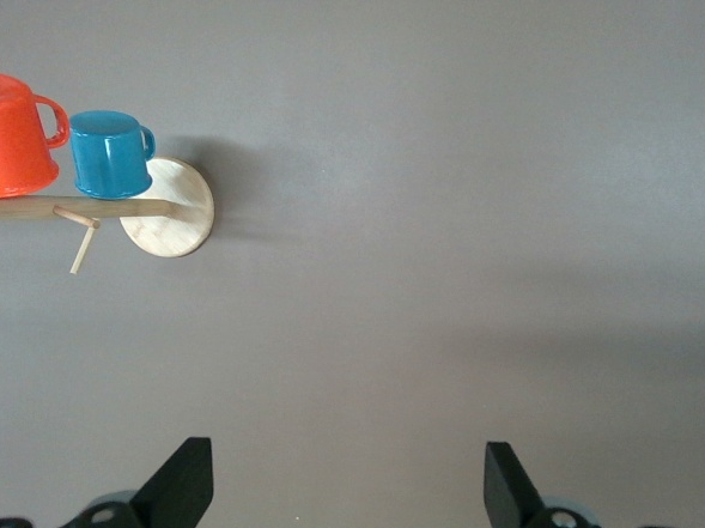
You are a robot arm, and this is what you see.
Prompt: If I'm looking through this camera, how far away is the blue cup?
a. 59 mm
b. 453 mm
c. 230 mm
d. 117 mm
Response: b

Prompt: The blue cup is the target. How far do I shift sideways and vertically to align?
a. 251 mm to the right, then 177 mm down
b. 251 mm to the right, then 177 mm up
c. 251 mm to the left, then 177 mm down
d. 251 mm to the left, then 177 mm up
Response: d

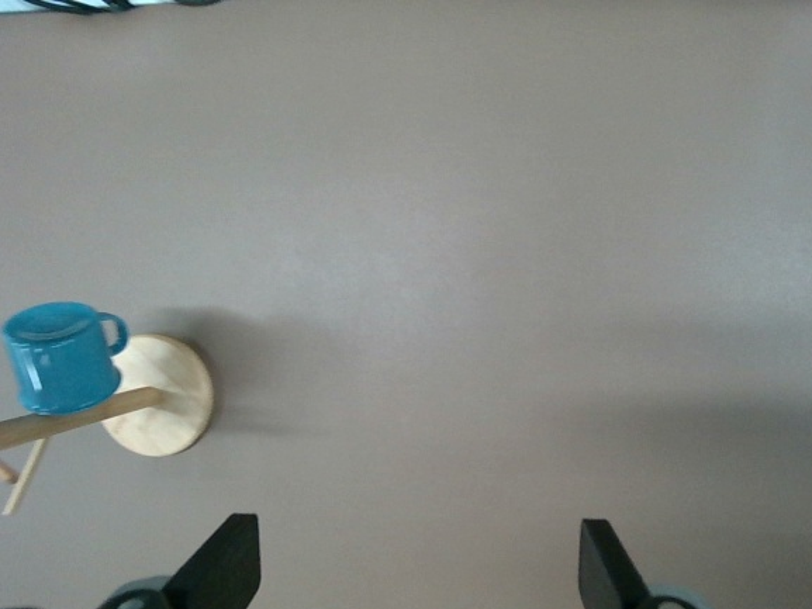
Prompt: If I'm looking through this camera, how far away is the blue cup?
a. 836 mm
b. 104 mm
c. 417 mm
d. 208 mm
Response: c

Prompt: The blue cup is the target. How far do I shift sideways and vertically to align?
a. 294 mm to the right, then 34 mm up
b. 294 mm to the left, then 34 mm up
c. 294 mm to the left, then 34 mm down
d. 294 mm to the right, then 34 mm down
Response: b

